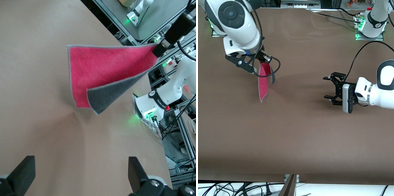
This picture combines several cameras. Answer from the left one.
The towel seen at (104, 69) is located 290 millimetres from the end effector's fingertips.
